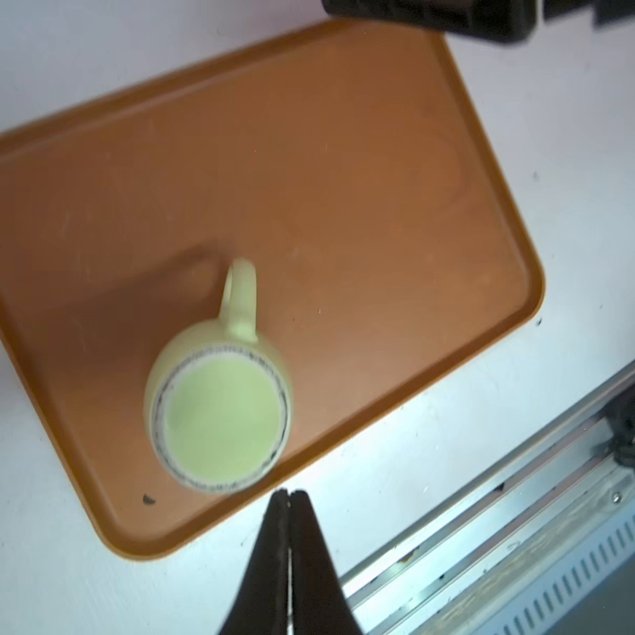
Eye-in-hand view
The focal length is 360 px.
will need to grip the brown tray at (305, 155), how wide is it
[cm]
27.2 centimetres
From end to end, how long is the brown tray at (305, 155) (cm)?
I'd guess 38.5 centimetres.
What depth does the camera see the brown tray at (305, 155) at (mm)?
It's roughly 270 millimetres from the lens.
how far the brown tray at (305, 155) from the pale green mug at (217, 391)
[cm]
Approximately 19.2 centimetres.
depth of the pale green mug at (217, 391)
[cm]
The depth is 14.7 centimetres.
